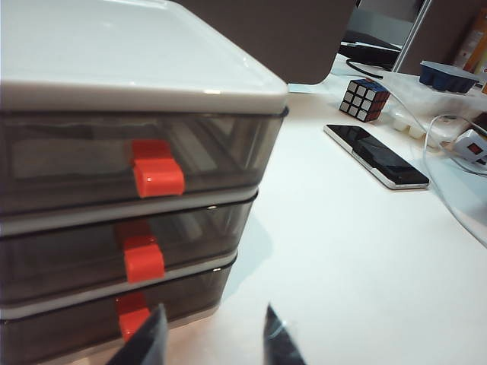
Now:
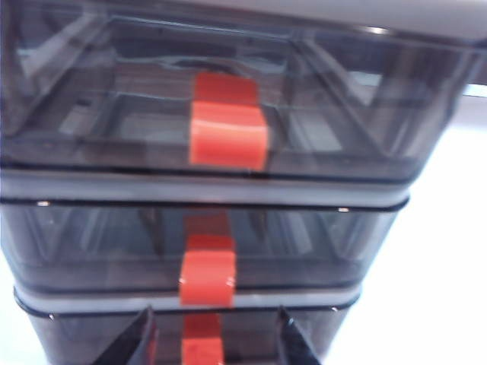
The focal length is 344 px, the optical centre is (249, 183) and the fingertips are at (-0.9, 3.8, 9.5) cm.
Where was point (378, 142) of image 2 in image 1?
[237, 160]
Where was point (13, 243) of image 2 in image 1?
out of view
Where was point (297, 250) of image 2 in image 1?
[189, 237]
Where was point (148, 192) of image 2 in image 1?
[103, 215]
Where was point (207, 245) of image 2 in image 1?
[139, 243]
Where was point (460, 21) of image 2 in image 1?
[270, 104]
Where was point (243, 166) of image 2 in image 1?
[172, 193]
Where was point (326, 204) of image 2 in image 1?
[211, 204]
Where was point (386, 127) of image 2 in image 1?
[241, 150]
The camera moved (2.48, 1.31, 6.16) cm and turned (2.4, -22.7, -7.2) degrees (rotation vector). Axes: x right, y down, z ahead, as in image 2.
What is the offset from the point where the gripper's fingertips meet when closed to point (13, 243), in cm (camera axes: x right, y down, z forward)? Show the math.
Same point in image 1: out of view, so can't triangulate
Estimated depth ~ 10.6 cm
Right of the camera = (x - centre x) * depth / focal length = (13 - 249) * 10.6 / 344 = -7.3 cm
Down from the camera = (y - centre y) * depth / focal length = (243 - 183) * 10.6 / 344 = 1.8 cm
From the fingertips = (right, down, depth) - fingertips = (-7.3, 1.8, 10.6) - (-0.9, 3.8, 9.5) = (-6.4, -2.0, 1.1) cm
Is that point where the fingertips would close? no
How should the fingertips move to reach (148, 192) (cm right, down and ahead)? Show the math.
Same point in image 1: (103, 215)
Lens distortion: small
Corrected for the turn = (103, 215) rotated by (-2.4, 22.7, 7.2) degrees = (243, 218)
Shift in x = 243 - 148 = 95 px
Pixels from centre = 243 - 249 = -6 px
Depth = (focal length * move right - pixels from centre * move ahead) / shift = (344 * 2.48 - (-6) * 6.16) / 95 = (853.12 - (-36.96)) / 95 = 890.08 / 95 = 9.4 cm
Right of the camera = (x - centre x) * depth / focal length = (148 - 249) * 9.4 / 344 = -2.8 cm
Down from the camera = (y - centre y) * depth / focal length = (192 - 183) * 9.4 / 344 = 0.2 cm
From the fingertips = (right, down, depth) - fingertips = (-2.8, 0.2, 9.4) - (-0.9, 3.8, 9.5) = (-1.9, -3.6, -0.1) cm
Is that point where the fingertips would close? no
